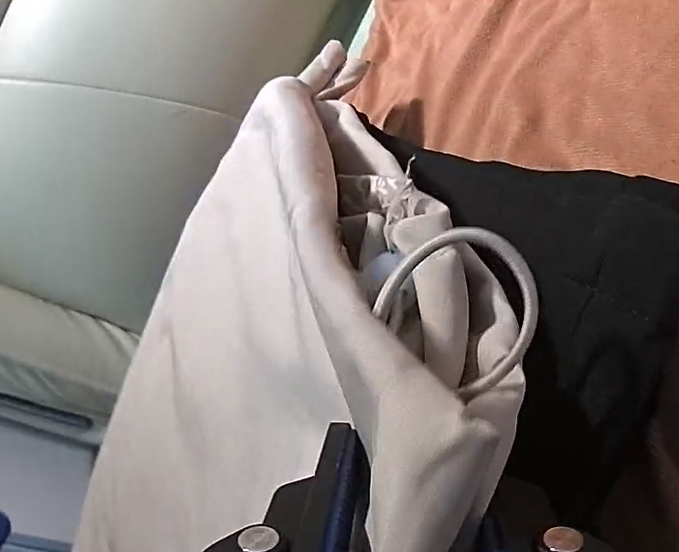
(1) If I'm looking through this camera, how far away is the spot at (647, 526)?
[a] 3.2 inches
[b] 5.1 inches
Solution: [b]
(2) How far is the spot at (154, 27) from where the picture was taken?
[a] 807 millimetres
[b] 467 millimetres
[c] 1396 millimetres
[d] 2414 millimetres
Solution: [b]
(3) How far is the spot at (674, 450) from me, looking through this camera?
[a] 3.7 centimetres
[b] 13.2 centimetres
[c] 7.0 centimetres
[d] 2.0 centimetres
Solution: [b]
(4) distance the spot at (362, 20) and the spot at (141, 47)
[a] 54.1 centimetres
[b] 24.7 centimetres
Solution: [b]
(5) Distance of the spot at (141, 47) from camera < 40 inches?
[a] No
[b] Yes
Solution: [b]
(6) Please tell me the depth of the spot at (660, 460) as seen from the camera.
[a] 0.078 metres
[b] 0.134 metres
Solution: [b]
